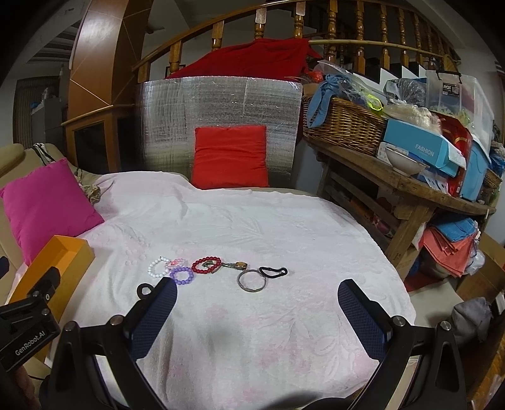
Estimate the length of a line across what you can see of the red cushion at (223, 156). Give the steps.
Actual size ≈ 39.8 cm
Endpoints: (193, 158), (266, 155)
Apparent size = √((266 - 193)² + (158 - 155)²) = 73 px
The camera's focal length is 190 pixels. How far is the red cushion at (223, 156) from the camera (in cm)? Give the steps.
Depth = focal length × actual size / apparent size = 190 × 39.8 / 73 = 103.6 cm
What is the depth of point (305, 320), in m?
0.339
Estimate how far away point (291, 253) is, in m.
0.509
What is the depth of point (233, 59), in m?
0.812
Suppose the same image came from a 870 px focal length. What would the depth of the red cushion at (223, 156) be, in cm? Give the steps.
Depth = focal length × actual size / apparent size = 870 × 39.8 / 73 = 474.3 cm
